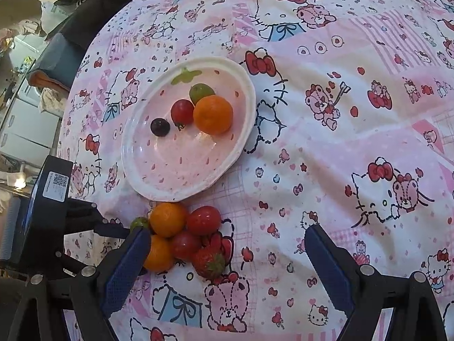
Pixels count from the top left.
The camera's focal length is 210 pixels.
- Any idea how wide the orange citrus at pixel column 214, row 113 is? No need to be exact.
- 4 centimetres.
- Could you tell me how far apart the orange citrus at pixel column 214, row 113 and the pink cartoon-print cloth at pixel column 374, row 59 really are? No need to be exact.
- 19 centimetres.
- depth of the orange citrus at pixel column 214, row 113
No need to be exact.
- 21 centimetres.
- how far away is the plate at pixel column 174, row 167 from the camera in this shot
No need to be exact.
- 26 centimetres.
